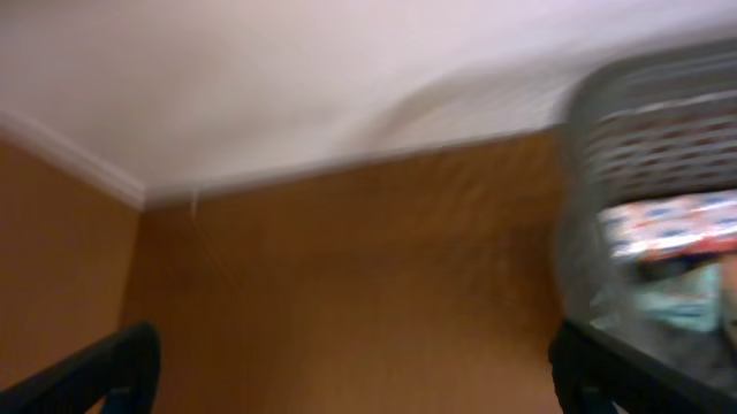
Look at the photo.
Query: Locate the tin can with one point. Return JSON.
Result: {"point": null}
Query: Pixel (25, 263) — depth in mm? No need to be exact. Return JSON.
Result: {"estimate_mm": 500}
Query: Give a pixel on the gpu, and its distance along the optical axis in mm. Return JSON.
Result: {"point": null, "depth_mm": null}
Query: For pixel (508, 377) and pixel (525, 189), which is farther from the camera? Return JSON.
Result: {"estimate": "pixel (525, 189)"}
